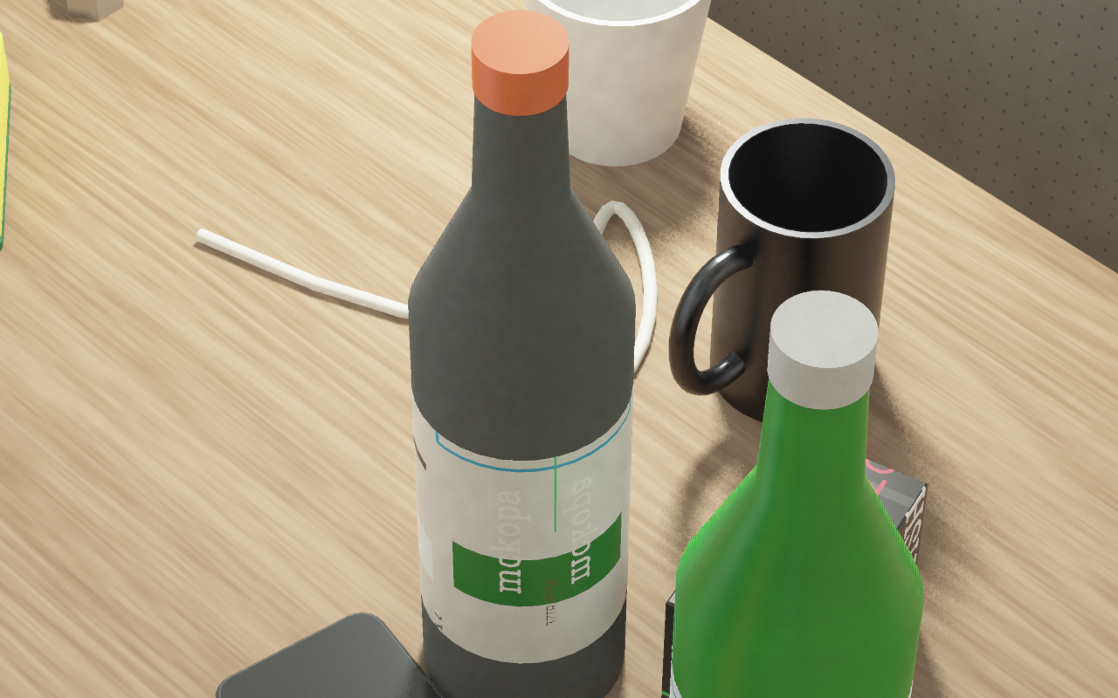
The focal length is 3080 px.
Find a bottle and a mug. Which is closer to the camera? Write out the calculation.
Bottle: at (803, 537), depth ~ 89.5 cm
Mug: at (780, 263), depth ~ 117.1 cm
Compare the depths: 89.5 < 117.1
Closer to the camera: bottle
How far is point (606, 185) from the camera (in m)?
1.333
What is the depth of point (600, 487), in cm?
105.0
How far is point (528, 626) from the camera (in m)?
1.089
